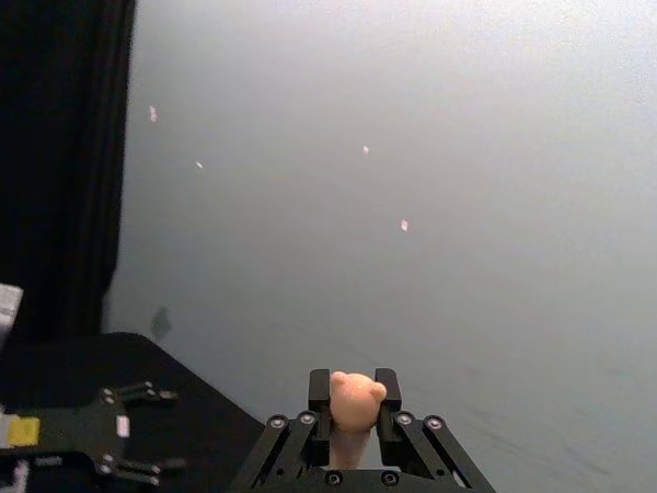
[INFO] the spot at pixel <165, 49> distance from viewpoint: 85.8cm
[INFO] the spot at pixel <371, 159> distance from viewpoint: 56.6cm
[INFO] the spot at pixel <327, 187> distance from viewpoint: 61.1cm
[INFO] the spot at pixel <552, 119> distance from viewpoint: 43.1cm
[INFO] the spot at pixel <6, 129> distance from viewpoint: 83.7cm
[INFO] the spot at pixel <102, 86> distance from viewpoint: 90.5cm
